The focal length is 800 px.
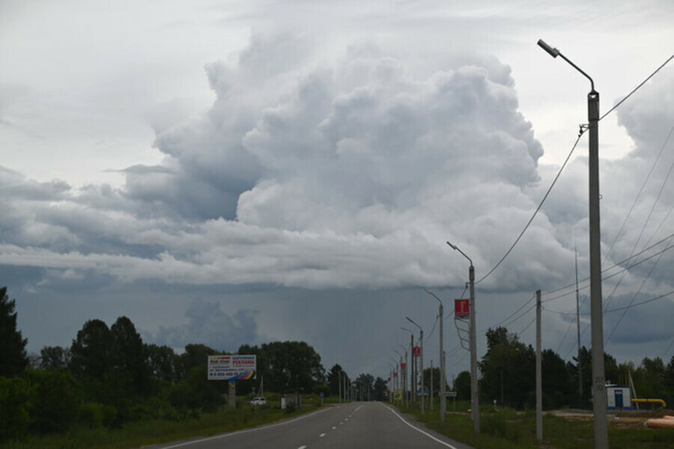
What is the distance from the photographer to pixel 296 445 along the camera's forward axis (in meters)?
27.4

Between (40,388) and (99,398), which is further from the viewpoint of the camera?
(99,398)

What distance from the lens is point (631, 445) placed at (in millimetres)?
34656

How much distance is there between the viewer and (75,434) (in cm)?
3922

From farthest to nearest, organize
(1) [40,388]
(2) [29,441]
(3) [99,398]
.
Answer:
(3) [99,398]
(1) [40,388]
(2) [29,441]

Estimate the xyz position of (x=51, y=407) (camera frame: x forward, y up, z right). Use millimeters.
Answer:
(41875, -9548, -14898)

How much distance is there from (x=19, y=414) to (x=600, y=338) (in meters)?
28.0

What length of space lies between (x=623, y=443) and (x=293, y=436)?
14.7 metres

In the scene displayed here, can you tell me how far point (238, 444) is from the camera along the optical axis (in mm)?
28047

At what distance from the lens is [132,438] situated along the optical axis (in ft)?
114

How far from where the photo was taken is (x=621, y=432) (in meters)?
42.3

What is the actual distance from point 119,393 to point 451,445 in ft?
132

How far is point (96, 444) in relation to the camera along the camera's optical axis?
29.2 meters

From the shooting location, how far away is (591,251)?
17.9 metres

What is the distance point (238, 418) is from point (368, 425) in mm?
16376

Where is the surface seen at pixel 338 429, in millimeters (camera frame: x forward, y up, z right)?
(40375, -10336, 56)

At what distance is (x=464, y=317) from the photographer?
4828 cm

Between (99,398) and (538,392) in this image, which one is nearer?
(538,392)

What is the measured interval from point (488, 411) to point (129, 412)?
114ft

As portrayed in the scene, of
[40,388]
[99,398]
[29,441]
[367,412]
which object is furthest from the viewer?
[367,412]

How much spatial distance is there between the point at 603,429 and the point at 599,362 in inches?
56.0

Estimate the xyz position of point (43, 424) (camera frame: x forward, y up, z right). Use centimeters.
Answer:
(4156, -1037, -1517)

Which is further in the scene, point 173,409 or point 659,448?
point 173,409
